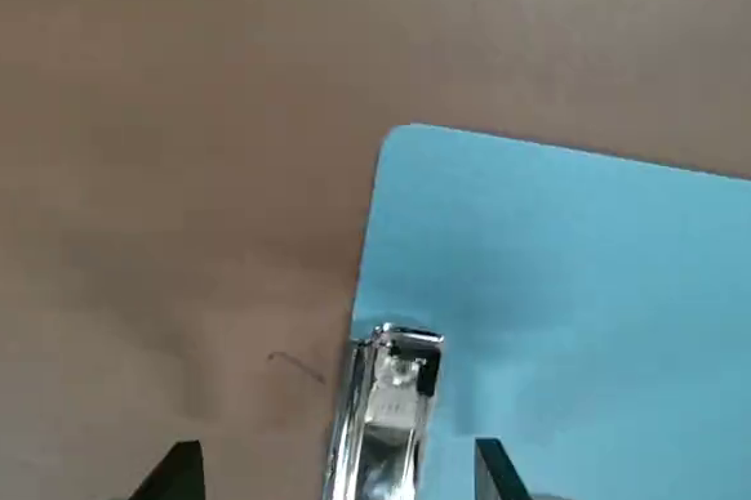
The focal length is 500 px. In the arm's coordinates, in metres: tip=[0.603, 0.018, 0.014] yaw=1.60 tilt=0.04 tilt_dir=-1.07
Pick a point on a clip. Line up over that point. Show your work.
Clip: at (389, 445)
Going straight down, the gripper lands at: (344, 438)
Gap right in the picture ≈ 0.014 m
Gap up in the picture ≈ -0.001 m
Picture right, in the arm's axes = (cos(yaw), sin(yaw)) = (cos(1.60), sin(1.60)) = (-0.029, 1.000)
Picture up, in the arm's axes = (-sin(yaw), cos(yaw)) = (-1.000, -0.029)
Move = gap right × picture right + gap up × picture up = 0.014 × (-0.029, 1.000) + (-0.001) × (-1.000, -0.029) = (0.001, 0.014) m
New position = tip + move = (0.603, 0.018) + (0.001, 0.014) = (0.604, 0.032) m
Distance to move = √(0.001² + 0.014²) = 0.014 m
Lined up already (within 0.02 m)? 0.014 < 0.02, so yes
